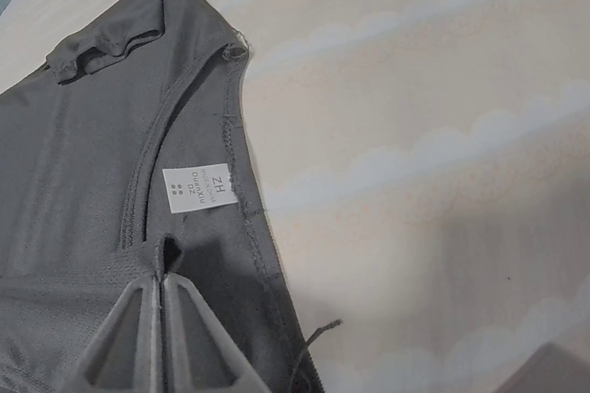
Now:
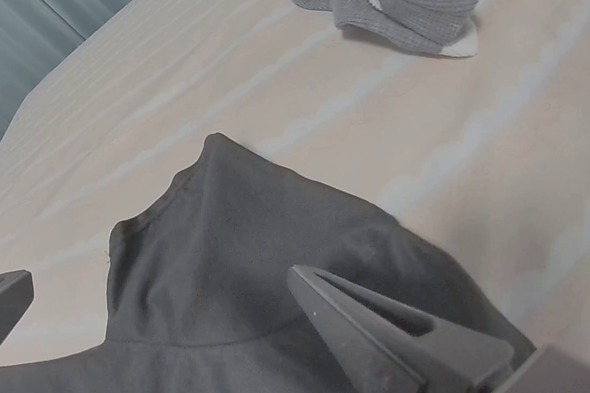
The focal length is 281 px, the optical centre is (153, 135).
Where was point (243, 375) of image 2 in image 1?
[97, 33]
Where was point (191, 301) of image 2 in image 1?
[92, 22]
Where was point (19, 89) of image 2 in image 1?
out of view
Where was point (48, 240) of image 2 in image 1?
[34, 35]
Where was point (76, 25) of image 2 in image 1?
out of view
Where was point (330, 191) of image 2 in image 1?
out of view
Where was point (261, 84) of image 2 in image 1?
out of view
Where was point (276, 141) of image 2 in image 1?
out of view
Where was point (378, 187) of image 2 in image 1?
out of view
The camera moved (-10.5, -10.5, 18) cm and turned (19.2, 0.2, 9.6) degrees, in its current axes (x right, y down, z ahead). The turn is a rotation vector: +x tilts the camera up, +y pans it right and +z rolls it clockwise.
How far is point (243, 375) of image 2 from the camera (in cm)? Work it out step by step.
Same point in image 1: (97, 33)
Lens distortion: too large to triangulate
Depth by eye ≈ 9.9 cm
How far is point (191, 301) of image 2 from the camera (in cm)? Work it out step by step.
Same point in image 1: (92, 22)
Lens distortion: too large to triangulate
Depth by eye ≈ 14.7 cm
